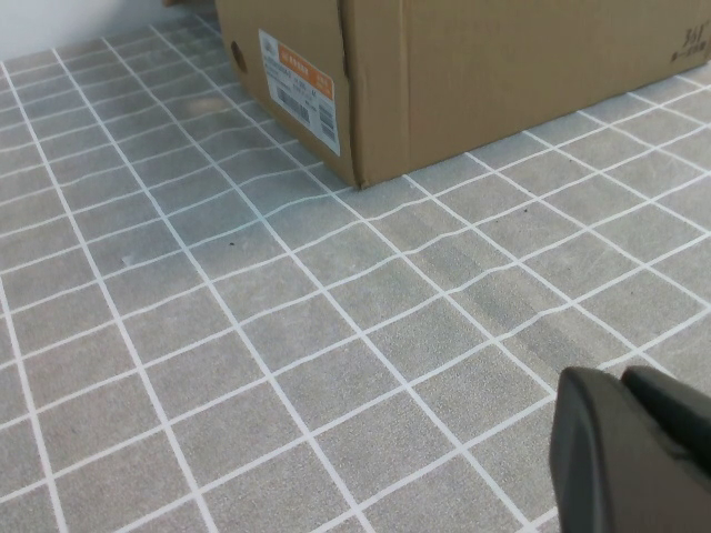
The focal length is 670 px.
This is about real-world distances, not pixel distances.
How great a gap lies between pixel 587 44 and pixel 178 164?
0.930 feet

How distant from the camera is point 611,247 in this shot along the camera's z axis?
14.26 inches

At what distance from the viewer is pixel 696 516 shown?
6.7cm

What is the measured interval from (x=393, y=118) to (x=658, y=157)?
17.1 centimetres

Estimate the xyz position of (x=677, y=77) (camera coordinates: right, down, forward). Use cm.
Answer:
(24.4, -15.4, 51.1)

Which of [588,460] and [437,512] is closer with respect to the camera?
[588,460]

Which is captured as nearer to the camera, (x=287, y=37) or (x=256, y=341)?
(x=256, y=341)

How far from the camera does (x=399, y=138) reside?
41.2cm

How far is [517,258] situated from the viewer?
1.183ft

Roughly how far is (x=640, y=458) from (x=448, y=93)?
356 mm

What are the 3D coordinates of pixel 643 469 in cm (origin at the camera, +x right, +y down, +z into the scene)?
(3.3, 2.1, 7.8)

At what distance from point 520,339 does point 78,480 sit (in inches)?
7.87

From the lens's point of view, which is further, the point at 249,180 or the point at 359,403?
the point at 249,180

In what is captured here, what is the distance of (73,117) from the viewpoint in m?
0.54

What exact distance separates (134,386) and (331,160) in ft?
0.66

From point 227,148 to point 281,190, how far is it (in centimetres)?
7.5

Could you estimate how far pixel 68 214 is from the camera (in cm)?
42.7

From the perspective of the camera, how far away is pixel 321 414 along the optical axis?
0.29 meters

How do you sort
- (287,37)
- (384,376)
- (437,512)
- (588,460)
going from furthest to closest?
(287,37), (384,376), (437,512), (588,460)

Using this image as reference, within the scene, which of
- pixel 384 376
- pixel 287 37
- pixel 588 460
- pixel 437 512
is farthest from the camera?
pixel 287 37

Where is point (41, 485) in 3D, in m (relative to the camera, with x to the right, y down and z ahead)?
(-0.125, 0.082, 0.273)

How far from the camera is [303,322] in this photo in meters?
0.33

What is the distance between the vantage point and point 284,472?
0.27m
